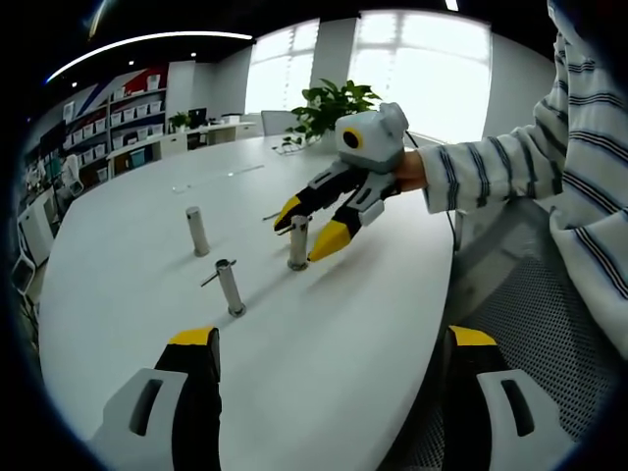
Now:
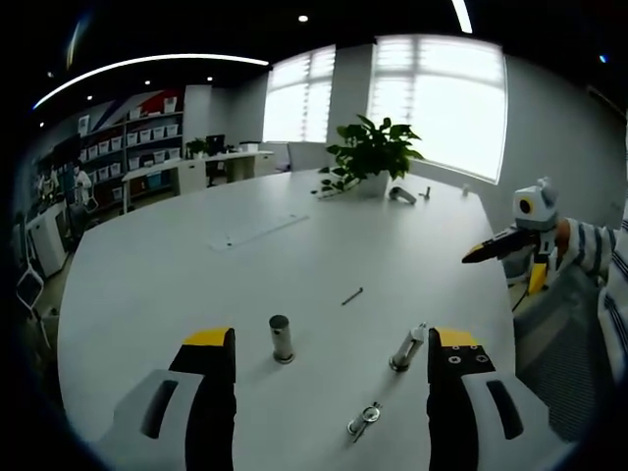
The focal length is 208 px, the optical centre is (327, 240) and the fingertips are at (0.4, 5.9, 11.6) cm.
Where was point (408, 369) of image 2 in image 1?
[306, 268]
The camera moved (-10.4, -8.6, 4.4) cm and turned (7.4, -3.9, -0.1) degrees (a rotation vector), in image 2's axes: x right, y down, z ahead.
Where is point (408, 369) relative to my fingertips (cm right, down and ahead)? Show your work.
In image 1: (306, 268)
Lens distortion: too large to triangulate
Depth ≈ 20.2 cm
Right of the camera ≈ 9.7 cm
Down from the camera ≈ 15.6 cm
From the fingertips = (right, down, depth) - fingertips = (9.7, 15.6, 20.2) - (0.4, 5.9, 11.6) = (9.3, 9.7, 8.6) cm
Would the fingertips close on that exact spot? no
